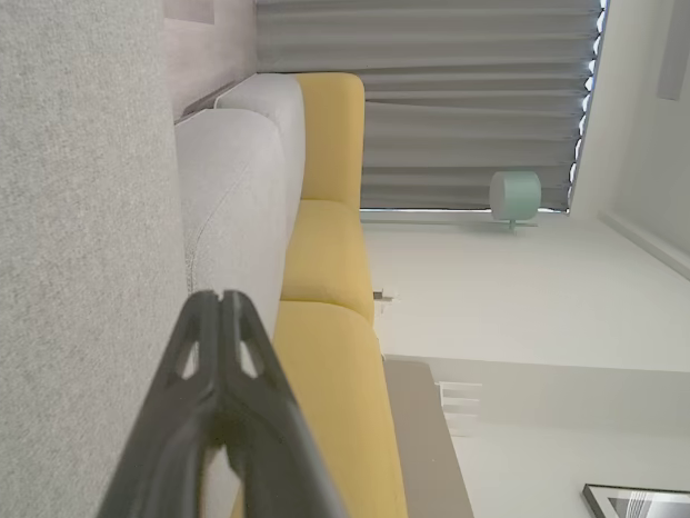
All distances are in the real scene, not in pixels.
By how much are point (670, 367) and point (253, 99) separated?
1757mm

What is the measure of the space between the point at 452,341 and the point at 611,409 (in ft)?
1.954

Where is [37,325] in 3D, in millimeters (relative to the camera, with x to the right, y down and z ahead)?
(-110, 24, 179)

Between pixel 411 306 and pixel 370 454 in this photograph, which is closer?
pixel 370 454

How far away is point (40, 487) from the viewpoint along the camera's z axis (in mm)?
183

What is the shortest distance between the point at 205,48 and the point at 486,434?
179.0 centimetres

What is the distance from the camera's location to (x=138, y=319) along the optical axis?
0.282m

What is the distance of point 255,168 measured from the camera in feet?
3.559

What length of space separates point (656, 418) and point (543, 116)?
6.818 ft

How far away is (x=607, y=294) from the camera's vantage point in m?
2.800

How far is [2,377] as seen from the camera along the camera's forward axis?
15.9cm

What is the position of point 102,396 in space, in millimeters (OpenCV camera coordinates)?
(-110, 64, 234)

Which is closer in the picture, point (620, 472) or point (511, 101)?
point (620, 472)

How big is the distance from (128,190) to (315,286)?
164.8cm

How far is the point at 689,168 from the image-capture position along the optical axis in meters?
3.263

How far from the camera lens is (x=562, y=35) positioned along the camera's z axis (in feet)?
11.687

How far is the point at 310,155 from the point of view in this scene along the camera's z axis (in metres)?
2.832

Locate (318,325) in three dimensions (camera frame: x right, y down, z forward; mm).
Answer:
(-82, 202, 1676)

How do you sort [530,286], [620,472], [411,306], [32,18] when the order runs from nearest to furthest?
1. [32,18]
2. [620,472]
3. [411,306]
4. [530,286]

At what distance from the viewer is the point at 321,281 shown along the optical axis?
6.330ft

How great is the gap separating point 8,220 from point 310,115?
8.976ft

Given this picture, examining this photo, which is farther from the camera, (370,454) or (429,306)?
(429,306)

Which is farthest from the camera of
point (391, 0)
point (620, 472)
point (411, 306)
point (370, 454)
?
point (391, 0)
